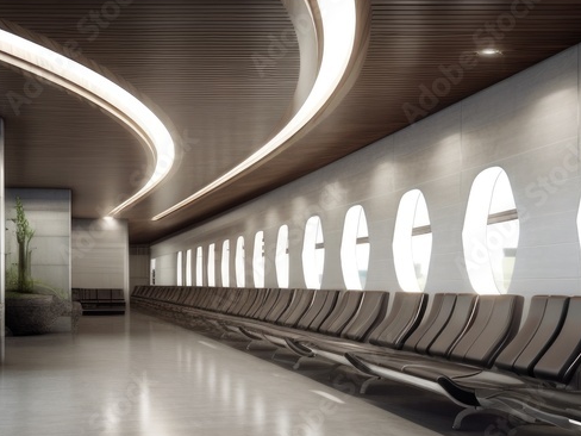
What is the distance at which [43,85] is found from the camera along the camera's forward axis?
8882 mm

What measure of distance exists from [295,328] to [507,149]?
474 centimetres

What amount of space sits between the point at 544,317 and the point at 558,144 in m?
1.61

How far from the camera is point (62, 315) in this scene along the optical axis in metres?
16.8

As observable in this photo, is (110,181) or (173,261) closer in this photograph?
(110,181)

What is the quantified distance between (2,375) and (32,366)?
106 cm

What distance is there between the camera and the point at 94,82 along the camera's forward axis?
912 cm

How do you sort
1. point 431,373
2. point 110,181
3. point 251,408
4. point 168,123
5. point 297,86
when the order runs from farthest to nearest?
point 110,181 > point 168,123 > point 297,86 > point 251,408 > point 431,373

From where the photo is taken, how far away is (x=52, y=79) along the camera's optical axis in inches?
340

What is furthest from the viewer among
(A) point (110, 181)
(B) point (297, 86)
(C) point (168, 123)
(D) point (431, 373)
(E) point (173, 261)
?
(E) point (173, 261)

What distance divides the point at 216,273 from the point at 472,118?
17426 mm

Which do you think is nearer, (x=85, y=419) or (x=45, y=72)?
(x=85, y=419)

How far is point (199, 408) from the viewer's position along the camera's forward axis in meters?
6.75

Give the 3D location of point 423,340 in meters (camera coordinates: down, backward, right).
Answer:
(1.11, -7.54, 1.20)

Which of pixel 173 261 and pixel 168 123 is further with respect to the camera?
pixel 173 261

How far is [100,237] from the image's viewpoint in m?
27.2

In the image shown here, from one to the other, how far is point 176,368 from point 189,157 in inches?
156

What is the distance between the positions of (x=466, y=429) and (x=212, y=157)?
7.97 metres

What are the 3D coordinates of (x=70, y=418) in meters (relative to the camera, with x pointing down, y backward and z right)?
(1.45, -6.27, -1.57)

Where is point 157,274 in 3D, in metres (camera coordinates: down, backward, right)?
(2.52, -38.13, -5.79)

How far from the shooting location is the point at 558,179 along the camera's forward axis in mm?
6638

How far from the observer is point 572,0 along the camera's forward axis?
5.46m

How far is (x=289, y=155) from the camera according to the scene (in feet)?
40.0
